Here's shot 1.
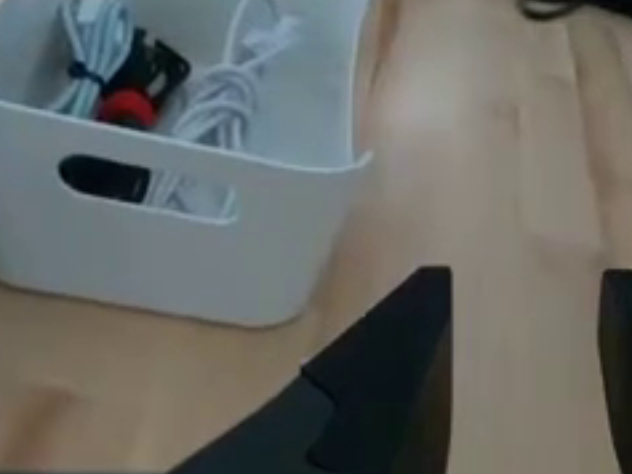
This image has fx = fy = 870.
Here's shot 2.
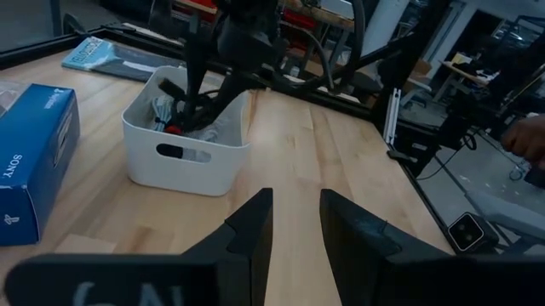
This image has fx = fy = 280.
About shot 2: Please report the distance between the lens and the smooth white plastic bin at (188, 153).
Approx. 29.2 centimeters.
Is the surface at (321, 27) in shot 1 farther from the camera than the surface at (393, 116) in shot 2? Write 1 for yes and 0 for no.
0
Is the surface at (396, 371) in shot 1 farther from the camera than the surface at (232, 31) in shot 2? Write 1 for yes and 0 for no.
0
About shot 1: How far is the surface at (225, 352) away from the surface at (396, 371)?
Approx. 24.8 centimeters.
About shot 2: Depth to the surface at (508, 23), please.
Approx. 326.6 centimeters.
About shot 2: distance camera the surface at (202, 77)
Approx. 31.4 centimeters.
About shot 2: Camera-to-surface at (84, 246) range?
Approx. 23.7 centimeters.
